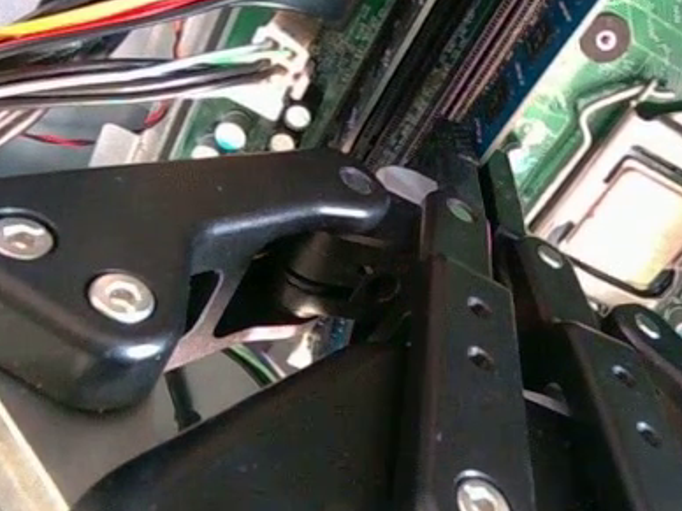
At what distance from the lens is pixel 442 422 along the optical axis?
2.91 inches

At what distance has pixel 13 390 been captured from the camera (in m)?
0.075

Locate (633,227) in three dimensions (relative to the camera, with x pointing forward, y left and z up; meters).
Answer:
(0.183, -0.079, 0.008)

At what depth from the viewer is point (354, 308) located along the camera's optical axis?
4.40 inches

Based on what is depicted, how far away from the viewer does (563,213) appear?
18.3 centimetres

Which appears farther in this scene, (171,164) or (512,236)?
(512,236)

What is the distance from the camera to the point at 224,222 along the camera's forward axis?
0.095 meters

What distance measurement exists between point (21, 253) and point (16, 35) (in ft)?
0.206

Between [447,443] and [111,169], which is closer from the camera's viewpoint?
[447,443]

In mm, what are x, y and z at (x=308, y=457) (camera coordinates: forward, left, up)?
(73, 3, -21)

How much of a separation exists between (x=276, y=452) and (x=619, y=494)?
0.038 m

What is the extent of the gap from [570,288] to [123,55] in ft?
0.438

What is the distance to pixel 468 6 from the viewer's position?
6.01 inches

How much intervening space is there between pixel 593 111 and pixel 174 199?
0.118 m

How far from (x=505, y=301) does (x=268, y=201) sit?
0.038m

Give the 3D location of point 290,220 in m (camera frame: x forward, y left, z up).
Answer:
(0.105, 0.007, 0.005)

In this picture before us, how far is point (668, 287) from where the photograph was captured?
0.193m

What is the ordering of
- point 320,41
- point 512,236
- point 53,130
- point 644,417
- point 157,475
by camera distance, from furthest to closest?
point 53,130
point 320,41
point 512,236
point 644,417
point 157,475

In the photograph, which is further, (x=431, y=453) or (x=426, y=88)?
(x=426, y=88)

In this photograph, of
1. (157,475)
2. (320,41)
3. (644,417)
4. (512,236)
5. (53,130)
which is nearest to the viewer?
(157,475)

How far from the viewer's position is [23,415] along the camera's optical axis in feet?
0.241

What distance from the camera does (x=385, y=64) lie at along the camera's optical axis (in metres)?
0.153
